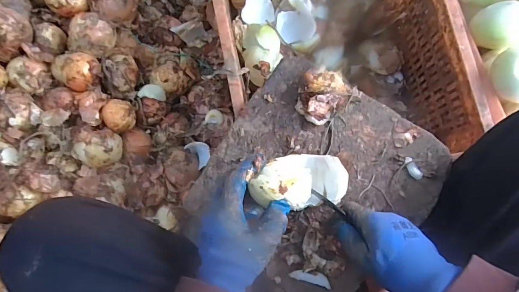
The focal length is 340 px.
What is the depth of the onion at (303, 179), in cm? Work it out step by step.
Edges: (247, 184), (348, 184)
Actual size ≈ 12.1 cm
Apparent size = 348 - 247 = 101 px
Depth = focal length × actual size / apparent size = 340 × 12.1 / 101 = 40.7 cm
